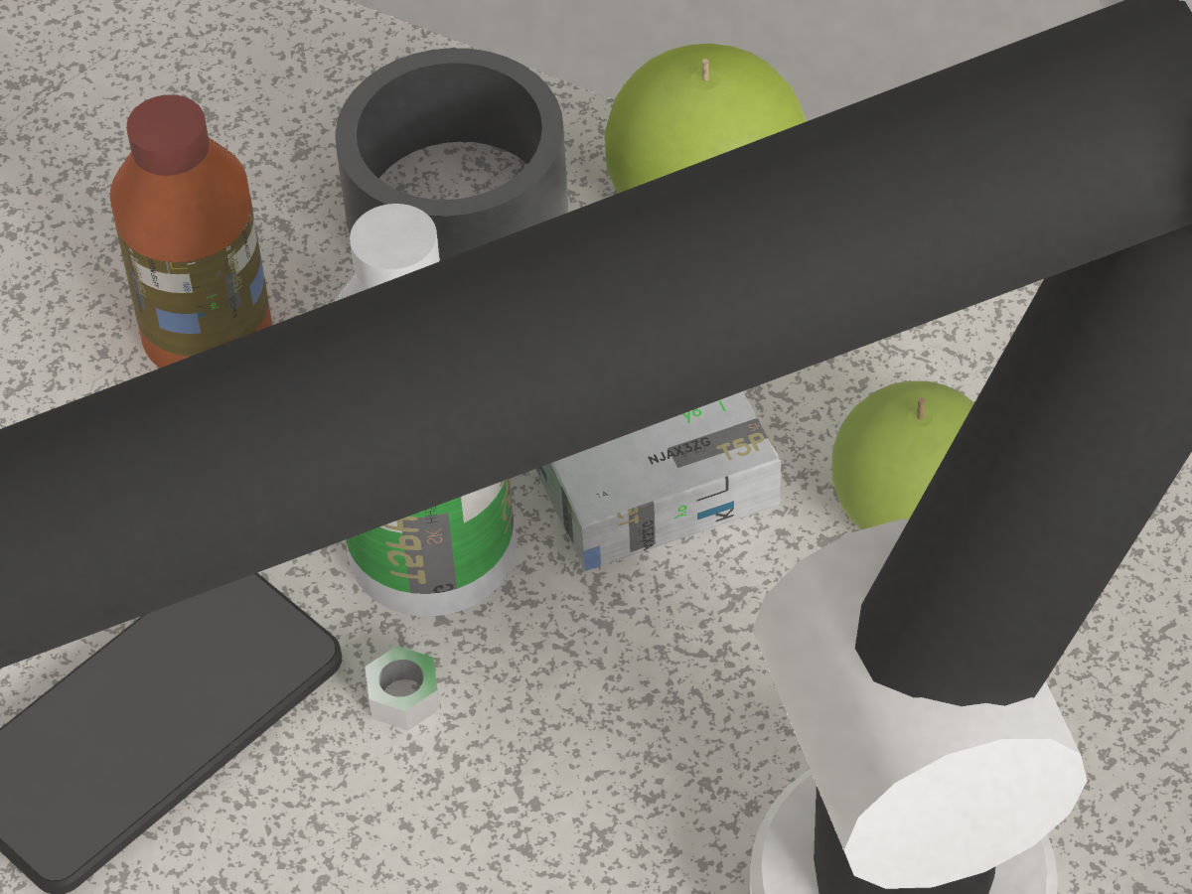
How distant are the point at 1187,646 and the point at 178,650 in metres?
0.380

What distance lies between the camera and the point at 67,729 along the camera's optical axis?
1.233 metres

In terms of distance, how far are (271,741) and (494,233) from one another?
0.237 m

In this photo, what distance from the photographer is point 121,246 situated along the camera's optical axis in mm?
1301

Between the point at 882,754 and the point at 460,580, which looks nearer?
the point at 882,754

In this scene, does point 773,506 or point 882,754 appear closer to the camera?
point 882,754

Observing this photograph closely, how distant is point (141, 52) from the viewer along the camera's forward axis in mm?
1457

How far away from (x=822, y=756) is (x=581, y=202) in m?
0.409

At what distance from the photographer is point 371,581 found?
1.265 meters

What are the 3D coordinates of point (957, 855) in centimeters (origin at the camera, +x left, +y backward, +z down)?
(-11.6, -106.5, 13.1)

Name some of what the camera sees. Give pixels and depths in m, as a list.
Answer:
- phone (150, 724): 1.233 m

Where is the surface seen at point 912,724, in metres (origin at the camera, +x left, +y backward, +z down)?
(-0.097, -1.023, 0.086)

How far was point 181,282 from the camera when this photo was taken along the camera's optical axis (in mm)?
1295

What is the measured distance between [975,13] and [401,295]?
1492 millimetres

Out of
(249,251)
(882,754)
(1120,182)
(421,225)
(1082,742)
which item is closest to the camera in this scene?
(1120,182)

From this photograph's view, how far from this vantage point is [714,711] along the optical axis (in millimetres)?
1238

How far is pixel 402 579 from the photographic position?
1251 mm

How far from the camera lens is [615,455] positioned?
127.5 cm
